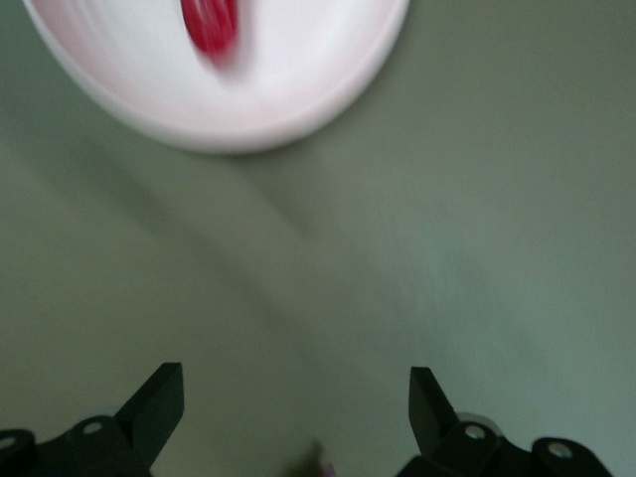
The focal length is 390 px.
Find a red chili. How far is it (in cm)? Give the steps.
Pixel: (211, 24)
Opposite edges: (188, 32), (238, 32)
Size in pixels = 238 − 188 = 50 px
Real size ≈ 2.4 cm
Distance from the camera = focal length × real size / size in pixels = 390 × 2.4 / 50 = 18.7 cm
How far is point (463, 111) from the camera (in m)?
0.23
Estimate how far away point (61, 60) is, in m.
0.20
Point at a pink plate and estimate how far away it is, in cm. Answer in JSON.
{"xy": [299, 89], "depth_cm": 21.3}
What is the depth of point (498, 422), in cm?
29.4
